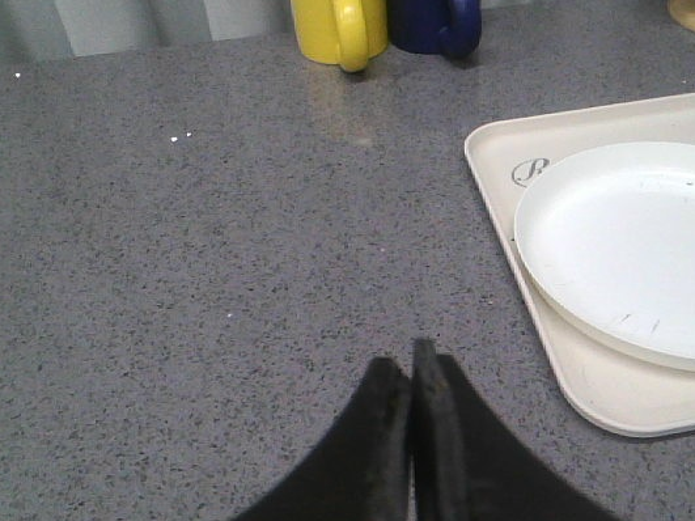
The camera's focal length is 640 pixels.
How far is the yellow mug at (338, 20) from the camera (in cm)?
57.6
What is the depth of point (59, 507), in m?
0.285
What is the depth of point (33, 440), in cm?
31.2
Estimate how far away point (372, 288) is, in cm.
37.4
